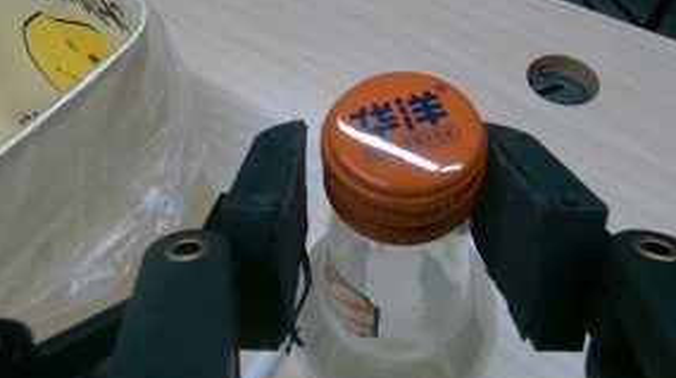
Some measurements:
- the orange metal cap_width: 2.7 cm.
